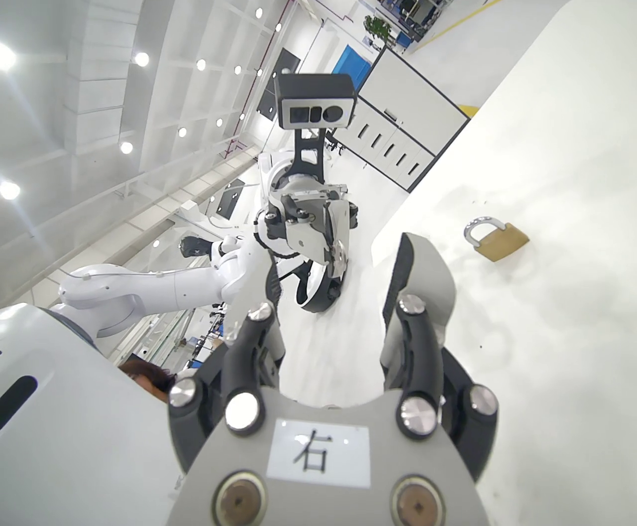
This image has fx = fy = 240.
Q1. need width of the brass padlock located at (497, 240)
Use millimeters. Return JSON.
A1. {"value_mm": 42}

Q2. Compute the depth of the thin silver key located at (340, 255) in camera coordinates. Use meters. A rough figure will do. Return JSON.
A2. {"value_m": 0.18}

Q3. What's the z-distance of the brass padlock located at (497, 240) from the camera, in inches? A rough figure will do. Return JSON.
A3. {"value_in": 10}

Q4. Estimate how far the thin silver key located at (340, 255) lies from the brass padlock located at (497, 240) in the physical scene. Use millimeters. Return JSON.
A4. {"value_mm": 192}

